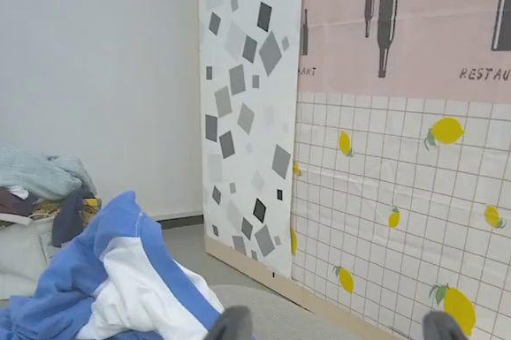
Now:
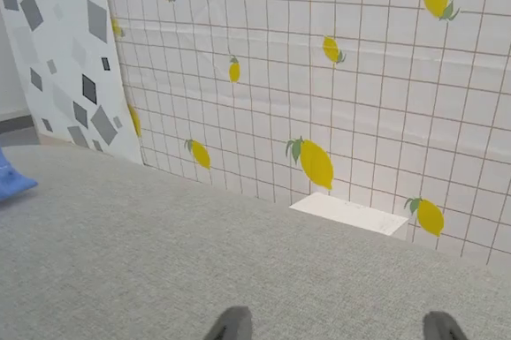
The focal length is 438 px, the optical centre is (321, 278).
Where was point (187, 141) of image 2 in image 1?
[336, 267]
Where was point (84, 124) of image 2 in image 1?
[247, 236]
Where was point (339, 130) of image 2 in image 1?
[489, 285]
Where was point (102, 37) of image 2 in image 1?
[282, 174]
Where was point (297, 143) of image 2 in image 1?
[442, 288]
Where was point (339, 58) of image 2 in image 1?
[499, 225]
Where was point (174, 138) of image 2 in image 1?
[325, 262]
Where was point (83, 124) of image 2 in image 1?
[247, 236]
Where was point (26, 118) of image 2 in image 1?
[195, 219]
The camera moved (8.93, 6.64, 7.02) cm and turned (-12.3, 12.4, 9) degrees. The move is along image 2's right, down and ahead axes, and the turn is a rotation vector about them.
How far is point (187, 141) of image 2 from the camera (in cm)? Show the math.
Same point in image 1: (336, 267)
Lens distortion: small
Without the rotation = (336, 267) rotated by (12.3, -12.4, -9) degrees = (230, 175)
Parallax in x = 230 − 187 = 43 px
Pixels from centre = 230 − 321 = -91 px
Depth = (focal length × move right − pixels from centre × move ahead) ÷ parallax = (438 × 8.93 − (-91) × 7.02) ÷ 43 = (3911.34 − (-638.82)) ÷ 43 = 4550.16 ÷ 43 = 105.8 cm
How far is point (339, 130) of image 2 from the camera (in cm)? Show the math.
Same point in image 1: (489, 285)
Lens distortion: small
Without the rotation = (489, 285) rotated by (12.3, -12.4, -9) degrees = (382, 174)
Parallax in y = 174 − 130 = 44 px
Pixels from centre = 174 − 278 = -104 px
Depth = (focal length × move down − pixels from centre × move ahead) ÷ parallax = (438 × 6.64 − (-104) × 7.02) ÷ 44 = (2908.32 − (-730.08)) ÷ 44 = 3638.4 ÷ 44 = 82.7 cm
